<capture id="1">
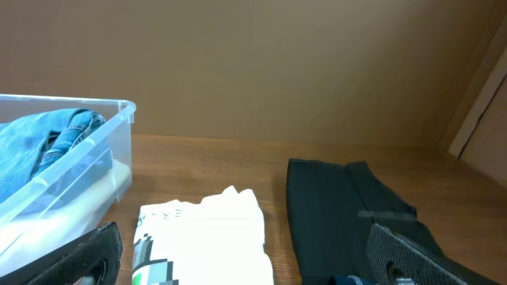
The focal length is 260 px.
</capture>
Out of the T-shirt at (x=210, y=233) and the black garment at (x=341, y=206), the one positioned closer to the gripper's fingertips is the T-shirt.
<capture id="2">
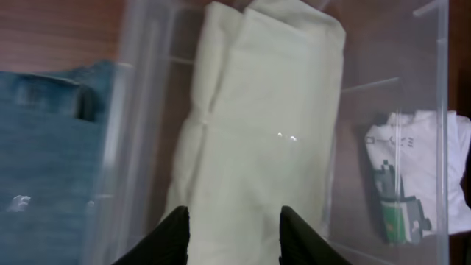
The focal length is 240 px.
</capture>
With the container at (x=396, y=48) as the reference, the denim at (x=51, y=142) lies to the left in the picture.
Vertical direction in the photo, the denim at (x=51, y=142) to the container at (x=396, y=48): up.
